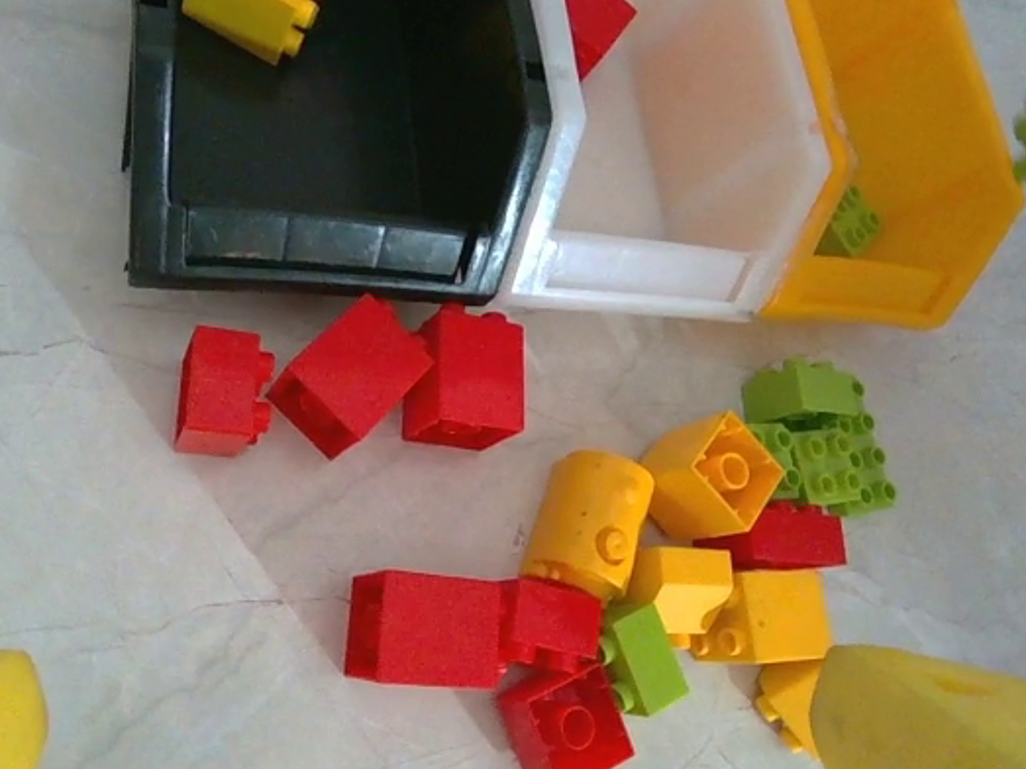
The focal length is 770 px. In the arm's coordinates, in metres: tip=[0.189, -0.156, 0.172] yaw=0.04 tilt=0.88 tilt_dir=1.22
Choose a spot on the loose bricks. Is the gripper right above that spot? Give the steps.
Loose bricks: at (589, 593)
Where the gripper would land: (204, 681)
Offset right in the picture ≈ 0.122 m
Offset up in the picture ≈ 0.027 m
Picture right, in the arm's axes = (cos(yaw), sin(yaw)) = (cos(0.04), sin(0.04)) = (0.999, 0.040)
Picture up, in the arm's axes = (-sin(yaw), cos(yaw)) = (-0.040, 0.999)
Move = offset right · picture right + offset up · picture up = 0.122 · (0.999, 0.040) + 0.027 · (-0.040, 0.999) = (0.121, 0.032) m
Goal = tip + move = (0.189, -0.156) + (0.121, 0.032) = (0.310, -0.124) m
Length of the move = √(0.121² + 0.032²) = 0.125 m
Lined up (within 0.02 m)? 0.125 ≥ 0.02, so no
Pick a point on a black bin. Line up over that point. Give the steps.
Black bin: at (326, 248)
Where the gripper would land: (204, 681)
Offset right in the picture ≈ 0.020 m
Offset up in the picture ≈ 0.126 m
Picture right, in the arm's axes = (cos(yaw), sin(yaw)) = (cos(0.04), sin(0.04)) = (0.999, 0.040)
Picture up, in the arm's axes = (-sin(yaw), cos(yaw)) = (-0.040, 0.999)
Move = offset right · picture right + offset up · picture up = 0.020 · (0.999, 0.040) + 0.126 · (-0.040, 0.999) = (0.015, 0.127) m
Goal = tip + move = (0.189, -0.156) + (0.015, 0.127) = (0.204, -0.029) m
Length of the move = √(0.015² + 0.127²) = 0.128 m
Lined up already (within 0.02 m)? 0.128 ≥ 0.02, so no
